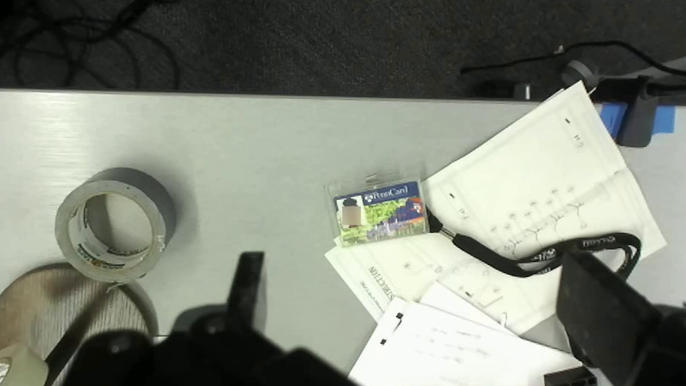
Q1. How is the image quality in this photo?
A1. The image is a bit soft and grainy, and the dark parts near the bottom edge are blurry.

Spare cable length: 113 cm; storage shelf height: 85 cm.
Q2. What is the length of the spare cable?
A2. 113 cm

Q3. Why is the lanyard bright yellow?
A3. The lanyard isn't yellow; it is black with pale lettering.

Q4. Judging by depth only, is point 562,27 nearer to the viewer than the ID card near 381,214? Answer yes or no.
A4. no

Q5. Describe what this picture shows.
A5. A light grey tabletop seen from above holds a roll of tape, a card in a clear holder with a black lanyard, and some papers, with dark gripper parts at the bottom edge.

